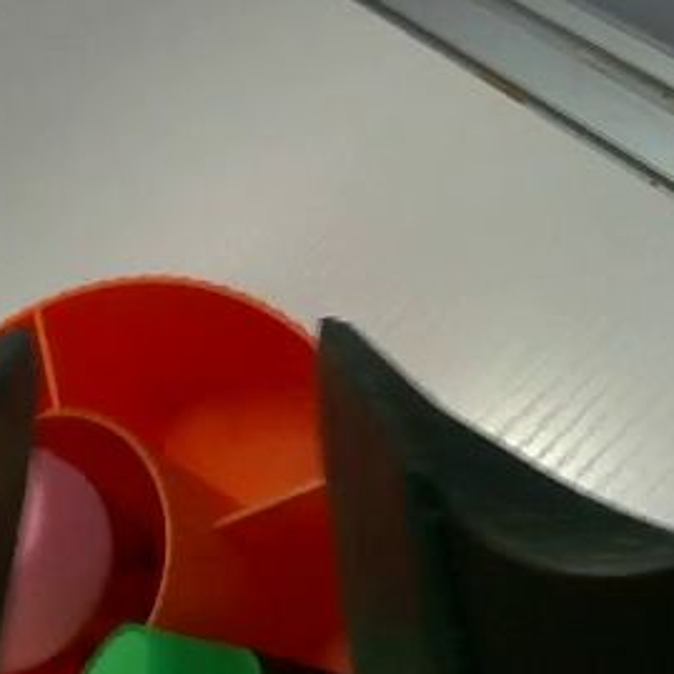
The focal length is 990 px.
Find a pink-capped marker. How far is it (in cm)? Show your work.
Location: (63, 534)
Endpoints: (45, 660), (77, 473)
Size in the image = √((77 − 45)² + (660 − 473)²) = 190 px
Real size ≈ 3.5 cm
Depth = focal length × real size ÷ size in the image = 990 × 3.5 ÷ 190 = 18.2 cm
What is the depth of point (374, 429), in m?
0.10
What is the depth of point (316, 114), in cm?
37.3
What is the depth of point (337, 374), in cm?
13.3
